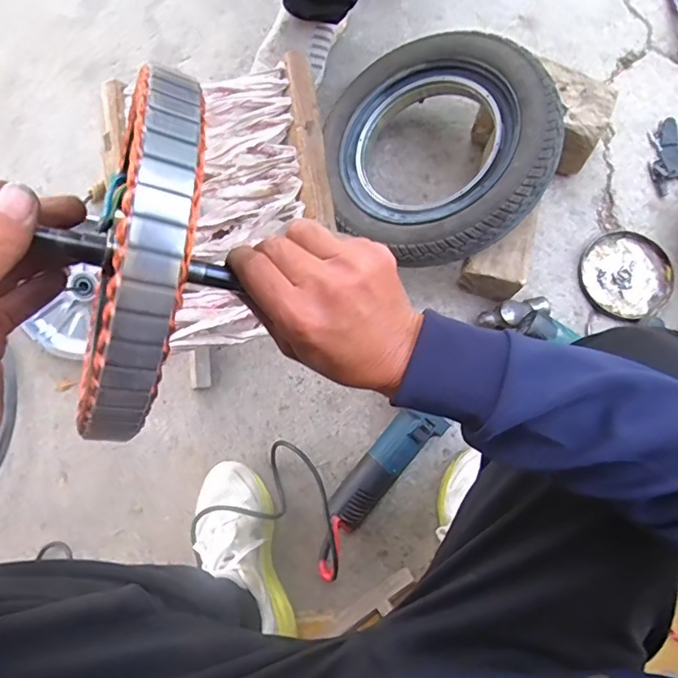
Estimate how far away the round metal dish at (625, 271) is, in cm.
80.1
